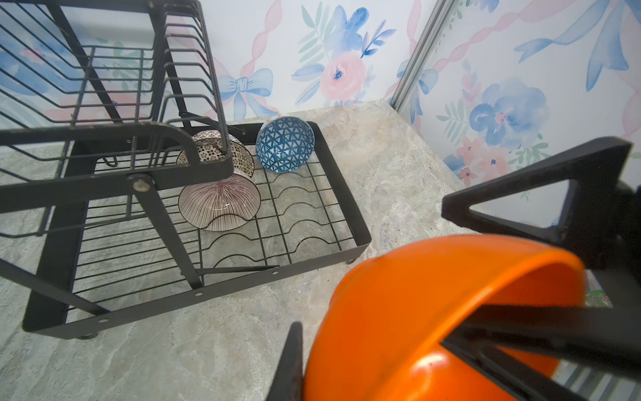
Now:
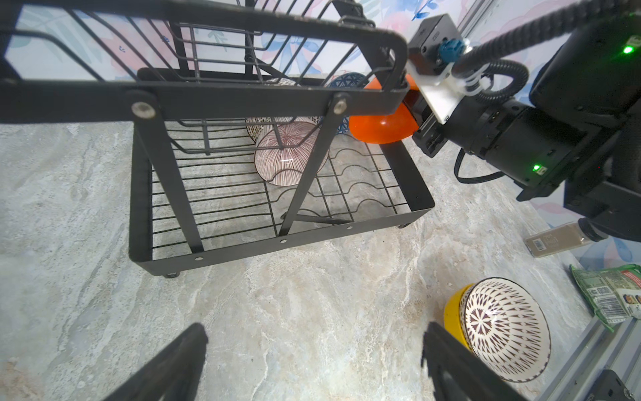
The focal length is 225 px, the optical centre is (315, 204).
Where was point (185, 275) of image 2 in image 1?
[105, 335]
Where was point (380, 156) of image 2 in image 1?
[329, 191]
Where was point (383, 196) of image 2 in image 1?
[327, 232]
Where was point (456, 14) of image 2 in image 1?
[405, 47]
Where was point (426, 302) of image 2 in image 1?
hidden
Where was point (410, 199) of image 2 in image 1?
[355, 234]
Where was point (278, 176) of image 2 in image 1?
[215, 222]
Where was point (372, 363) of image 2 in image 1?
out of view
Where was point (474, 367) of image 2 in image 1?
on the gripper
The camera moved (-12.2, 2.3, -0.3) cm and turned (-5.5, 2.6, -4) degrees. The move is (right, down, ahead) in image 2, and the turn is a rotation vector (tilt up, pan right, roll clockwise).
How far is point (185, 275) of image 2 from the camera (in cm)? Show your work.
Same point in image 1: (105, 335)
Lens distortion: small, but non-square pixels can throw off triangulation
Estimated depth: about 28.5 cm
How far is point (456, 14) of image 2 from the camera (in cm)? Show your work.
Same point in image 1: (405, 47)
Lens distortion: small, but non-square pixels can throw off triangulation
Estimated depth: about 59.9 cm
